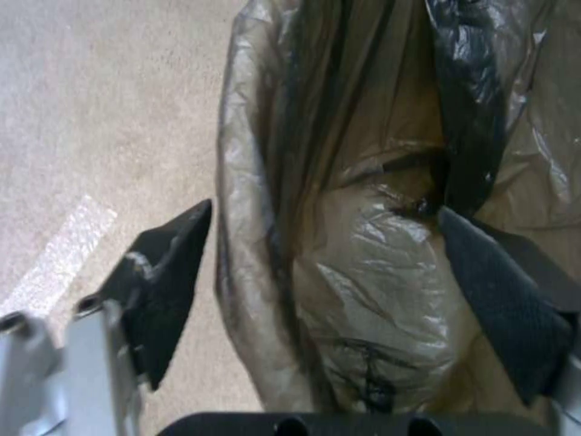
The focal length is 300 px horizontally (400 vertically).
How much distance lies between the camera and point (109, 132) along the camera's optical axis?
369 mm

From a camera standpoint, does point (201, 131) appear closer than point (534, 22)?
No

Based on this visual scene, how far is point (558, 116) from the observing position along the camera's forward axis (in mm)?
198

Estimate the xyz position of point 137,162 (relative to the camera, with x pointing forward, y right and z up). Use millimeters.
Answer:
(361, -184, 56)

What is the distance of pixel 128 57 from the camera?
1.314ft

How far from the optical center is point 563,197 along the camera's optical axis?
20.8cm

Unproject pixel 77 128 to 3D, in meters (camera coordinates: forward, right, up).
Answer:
(0.367, -0.263, 0.090)

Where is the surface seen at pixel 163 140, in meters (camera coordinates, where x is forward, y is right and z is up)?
(0.371, -0.157, 0.078)

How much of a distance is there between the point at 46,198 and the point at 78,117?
8.5cm

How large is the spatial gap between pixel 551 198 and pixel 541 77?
0.217 ft

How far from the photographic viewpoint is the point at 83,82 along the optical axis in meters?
0.385

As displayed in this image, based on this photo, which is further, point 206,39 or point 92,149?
point 206,39

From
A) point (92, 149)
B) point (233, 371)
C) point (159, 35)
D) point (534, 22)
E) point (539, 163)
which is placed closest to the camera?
point (534, 22)

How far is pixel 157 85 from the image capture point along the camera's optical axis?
392 mm

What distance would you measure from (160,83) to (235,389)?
0.304m

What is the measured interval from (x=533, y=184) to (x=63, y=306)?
0.438m

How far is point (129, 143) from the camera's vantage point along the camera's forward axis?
36.7 cm

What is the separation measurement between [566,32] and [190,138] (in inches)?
13.82

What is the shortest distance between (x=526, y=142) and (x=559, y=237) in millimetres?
56

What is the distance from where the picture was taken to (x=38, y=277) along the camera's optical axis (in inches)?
12.48

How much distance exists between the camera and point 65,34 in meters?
0.403

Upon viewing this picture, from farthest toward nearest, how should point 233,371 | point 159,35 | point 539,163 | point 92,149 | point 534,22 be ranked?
point 159,35, point 92,149, point 233,371, point 539,163, point 534,22
